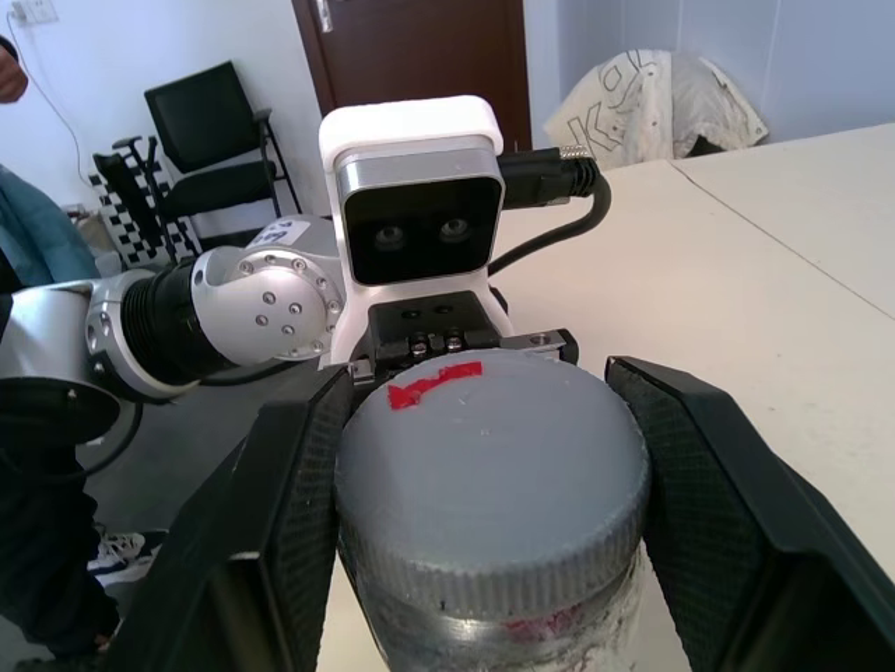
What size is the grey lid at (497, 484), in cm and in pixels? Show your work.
Real size ~ 4.3 cm
Edges: (337, 484), (648, 484)
Apparent size = 648 - 337 = 311 px
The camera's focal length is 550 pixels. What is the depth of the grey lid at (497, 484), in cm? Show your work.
Distance from the camera = focal length * real size / apparent size = 550 * 4.3 / 311 = 7.6 cm
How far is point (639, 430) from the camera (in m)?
0.083
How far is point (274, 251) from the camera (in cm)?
23.7
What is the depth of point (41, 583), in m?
0.884
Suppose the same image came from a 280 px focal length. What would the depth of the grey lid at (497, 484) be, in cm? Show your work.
Distance from the camera = focal length * real size / apparent size = 280 * 4.3 / 311 = 3.9 cm
